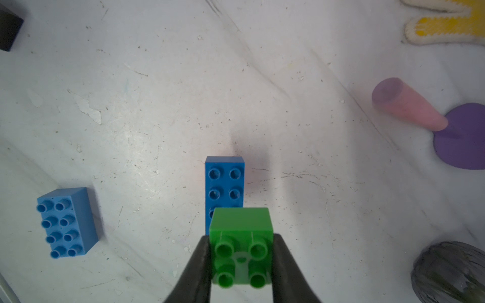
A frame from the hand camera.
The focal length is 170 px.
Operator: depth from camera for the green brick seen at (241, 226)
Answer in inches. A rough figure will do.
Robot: ~3 in
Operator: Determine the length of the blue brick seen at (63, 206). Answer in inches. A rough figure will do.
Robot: ~3 in
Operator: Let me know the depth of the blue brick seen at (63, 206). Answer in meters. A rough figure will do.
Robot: ~0.17 m
